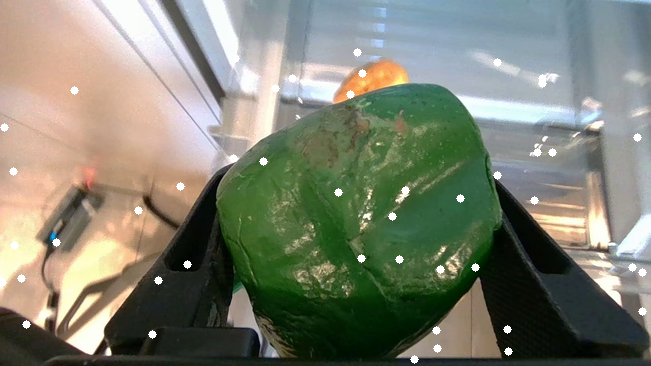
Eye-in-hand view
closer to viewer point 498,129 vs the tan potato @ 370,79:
tan potato @ 370,79
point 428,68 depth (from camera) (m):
0.455
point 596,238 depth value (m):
0.419
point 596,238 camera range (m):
0.419
